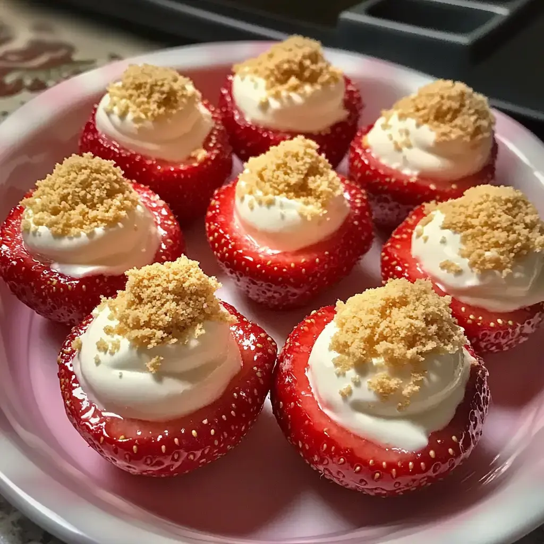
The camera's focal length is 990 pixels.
The image puts the strawberry at (358, 450) at a depth of 18.9cm.
In camera coordinates, the dessert at (165, 373) has a depth of 18.9cm.
The distance from the camera to the stuffed strawberry at (382, 390) comes out to 18.7cm.
